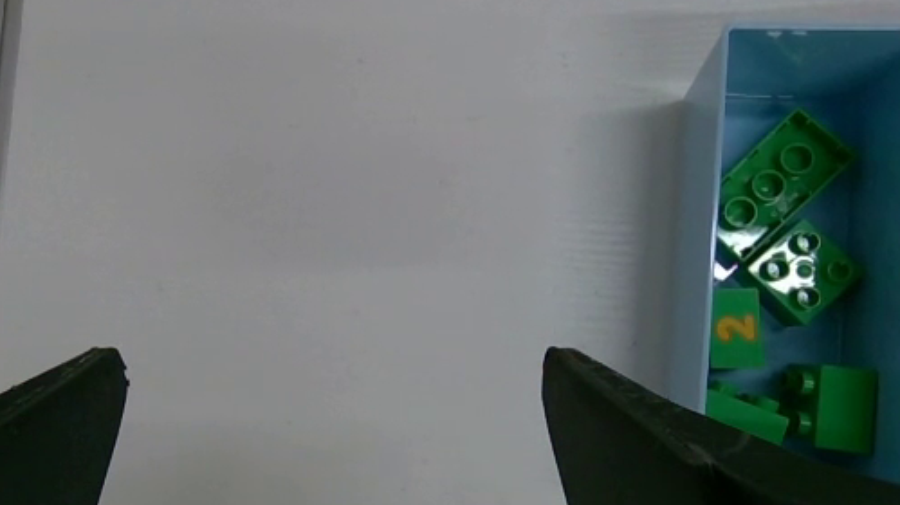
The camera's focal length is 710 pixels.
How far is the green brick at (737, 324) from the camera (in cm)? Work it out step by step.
Real size ≈ 3.1 cm
Opposite edges: (737, 289), (737, 367)
Size in the image = 367 − 289 = 78 px
Distance = focal length × real size ÷ size in the image = 710 × 3.1 ÷ 78 = 28.2 cm
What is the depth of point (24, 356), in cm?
38.1
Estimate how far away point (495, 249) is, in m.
0.333
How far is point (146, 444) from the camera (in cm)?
36.0
